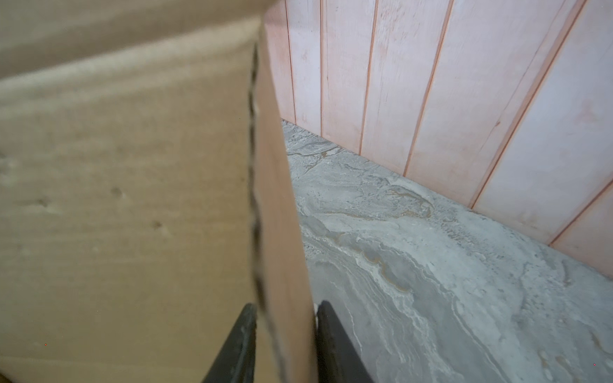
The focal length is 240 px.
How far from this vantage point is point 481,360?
0.19 m

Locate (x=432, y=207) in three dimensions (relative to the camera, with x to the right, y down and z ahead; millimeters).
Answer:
(139, 15, 278)

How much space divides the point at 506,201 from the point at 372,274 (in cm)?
15.0

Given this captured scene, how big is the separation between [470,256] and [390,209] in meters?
0.08

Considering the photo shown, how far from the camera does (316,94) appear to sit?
14.18 inches

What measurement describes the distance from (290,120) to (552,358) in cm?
40.1

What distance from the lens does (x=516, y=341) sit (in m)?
0.19

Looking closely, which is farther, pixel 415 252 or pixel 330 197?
pixel 330 197

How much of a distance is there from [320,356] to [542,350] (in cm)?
20.2

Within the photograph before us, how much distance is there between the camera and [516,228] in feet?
0.83

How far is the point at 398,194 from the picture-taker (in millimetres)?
294

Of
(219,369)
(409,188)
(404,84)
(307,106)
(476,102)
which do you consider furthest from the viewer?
(307,106)

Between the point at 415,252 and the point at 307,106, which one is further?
the point at 307,106

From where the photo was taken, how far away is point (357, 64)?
28.6cm

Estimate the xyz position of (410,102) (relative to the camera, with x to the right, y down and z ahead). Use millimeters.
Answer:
(113, -93, 265)

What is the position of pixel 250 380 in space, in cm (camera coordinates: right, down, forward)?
(-1.9, 5.7, 7.7)

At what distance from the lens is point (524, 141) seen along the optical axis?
0.709ft

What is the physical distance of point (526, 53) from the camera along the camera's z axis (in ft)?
0.61

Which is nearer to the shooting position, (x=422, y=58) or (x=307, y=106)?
(x=422, y=58)

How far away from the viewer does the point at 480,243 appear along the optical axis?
24.6cm

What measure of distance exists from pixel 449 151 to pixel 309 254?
181 millimetres

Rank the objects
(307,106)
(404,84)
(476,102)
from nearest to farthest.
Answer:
(476,102)
(404,84)
(307,106)

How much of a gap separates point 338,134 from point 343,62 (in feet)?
0.33
